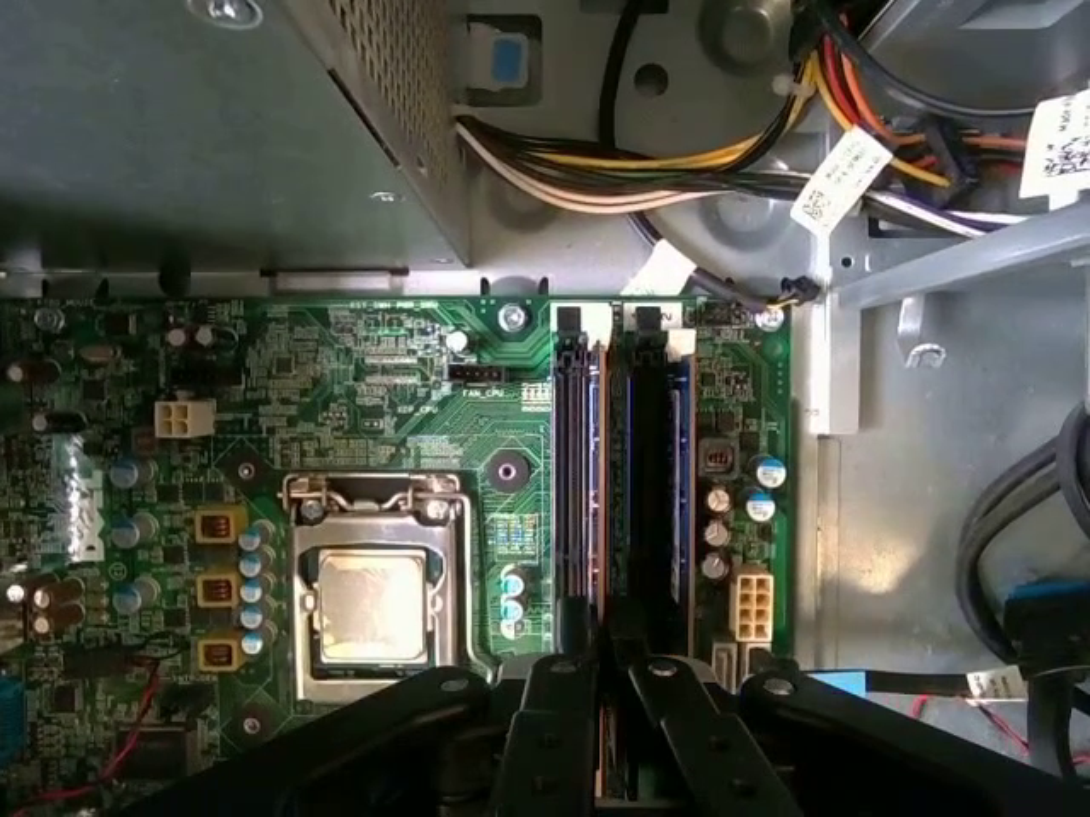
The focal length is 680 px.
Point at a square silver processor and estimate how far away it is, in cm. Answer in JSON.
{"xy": [372, 591], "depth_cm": 18.9}
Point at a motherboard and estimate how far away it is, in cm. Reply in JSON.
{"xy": [278, 506], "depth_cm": 19.3}
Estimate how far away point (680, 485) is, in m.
0.170
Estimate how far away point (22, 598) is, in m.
0.191
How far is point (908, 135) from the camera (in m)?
0.174
